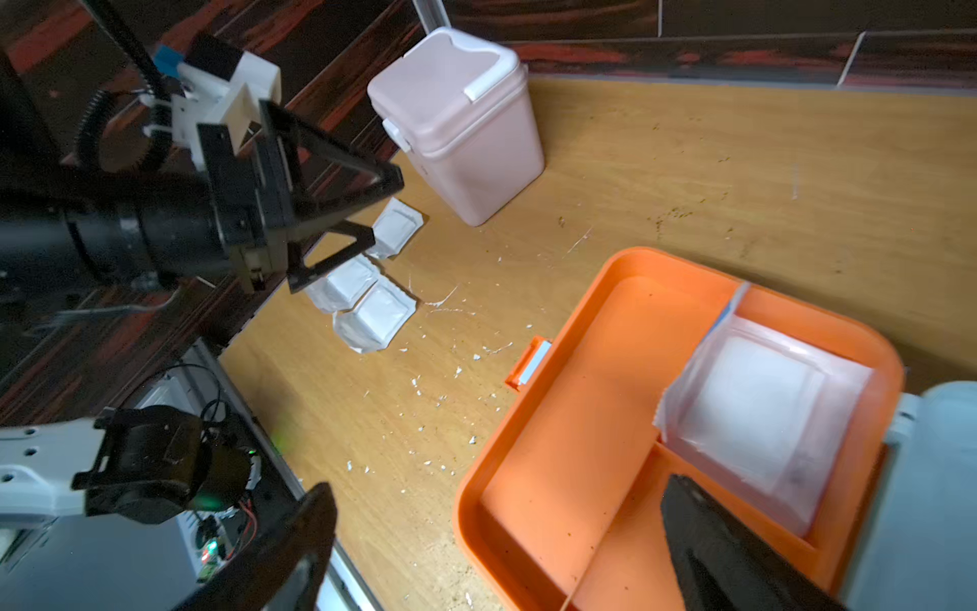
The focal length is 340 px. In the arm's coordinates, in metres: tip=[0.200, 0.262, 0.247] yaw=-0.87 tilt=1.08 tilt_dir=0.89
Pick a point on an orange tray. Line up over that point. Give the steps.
Orange tray: pixel (557, 514)
Going straight down, the gripper lands at: (572, 525)
Offset right in the picture ≈ -0.009 m
Offset up in the picture ≈ 0.005 m
Picture right, in the arm's axes = (cos(yaw), sin(yaw)) = (cos(-0.87), sin(-0.87)) = (0.645, -0.764)
Picture up, in the arm's axes = (-sin(yaw), cos(yaw)) = (0.764, 0.645)
Move = offset right · picture right + offset up · picture up = -0.009 · (0.645, -0.764) + 0.005 · (0.764, 0.645) = (-0.002, 0.010) m
Target = tip + move = (0.200, 0.262) + (-0.002, 0.010) = (0.198, 0.272) m
Distance to move = √((-0.002)² + 0.010²) = 0.010 m
Lined up already (within 0.02 m)? 0.010 < 0.02, so yes
